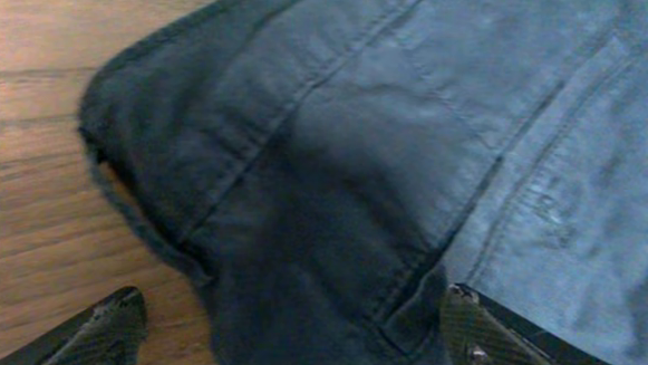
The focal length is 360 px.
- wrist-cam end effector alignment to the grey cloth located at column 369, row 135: Right by 2.6 cm and up by 3.1 cm
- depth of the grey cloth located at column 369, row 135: 12.2 cm
